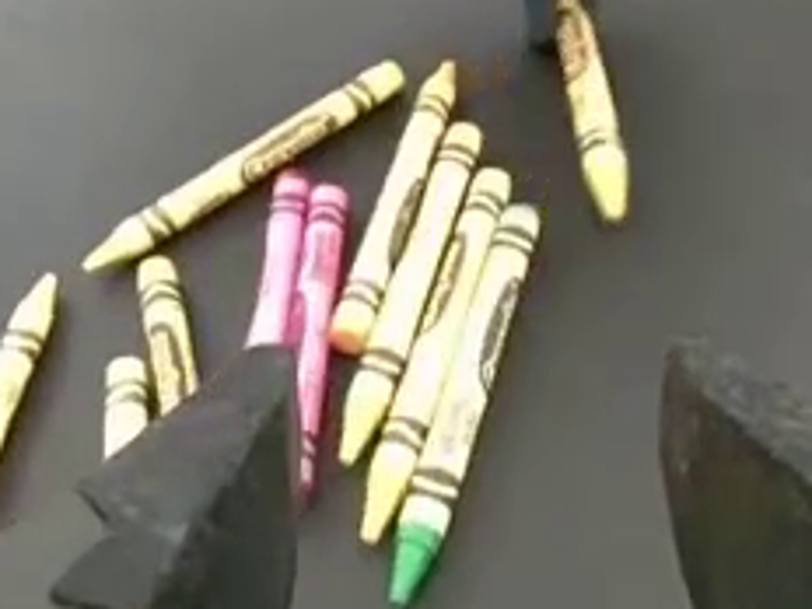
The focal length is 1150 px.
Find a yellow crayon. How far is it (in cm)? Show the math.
Location: (267, 152)
Opposite edges: (86, 268), (399, 70)
Apparent size = √((399 - 86)² + (268 - 70)²) = 370 px
Real size ≈ 9.2 cm
Depth = focal length · real size / apparent size = 1150 · 9.2 / 370 = 28.6 cm
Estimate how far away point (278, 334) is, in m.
0.237
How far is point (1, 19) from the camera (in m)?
0.362
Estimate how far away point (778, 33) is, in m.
0.286
